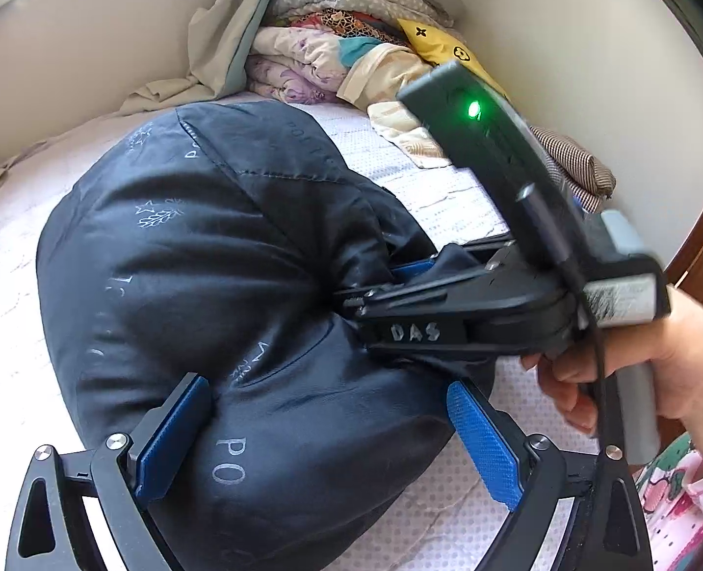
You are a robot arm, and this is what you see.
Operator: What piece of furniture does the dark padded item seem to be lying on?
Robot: Bed
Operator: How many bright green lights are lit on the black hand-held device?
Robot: There is one green light.
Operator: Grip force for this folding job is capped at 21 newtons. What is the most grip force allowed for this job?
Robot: 21 newtons
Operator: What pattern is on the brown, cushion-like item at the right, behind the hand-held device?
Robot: Striped
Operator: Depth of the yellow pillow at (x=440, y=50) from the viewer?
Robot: Approx. 498 mm.
